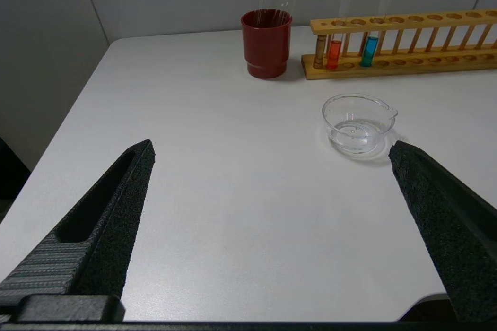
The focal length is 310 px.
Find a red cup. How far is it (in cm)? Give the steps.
Position in the image: (257, 40)
Edge pixels: (266, 9), (266, 78)
Size in the image = 78 - 9 = 69 px
Real size: about 11.3 cm
Depth = focal length * real size / size in the image = 310 * 11.3 / 69 = 50.8 cm
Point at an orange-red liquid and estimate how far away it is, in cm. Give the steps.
Position in the image: (335, 43)
Edge pixels: (331, 68), (336, 40)
Size in the image = sqrt((336 - 331)^2 + (68 - 40)^2) = 28 px
Real size: about 4.5 cm
Depth = focal length * real size / size in the image = 310 * 4.5 / 28 = 49.8 cm
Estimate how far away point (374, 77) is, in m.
0.51
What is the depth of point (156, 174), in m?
0.39
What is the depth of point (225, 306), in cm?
26.9
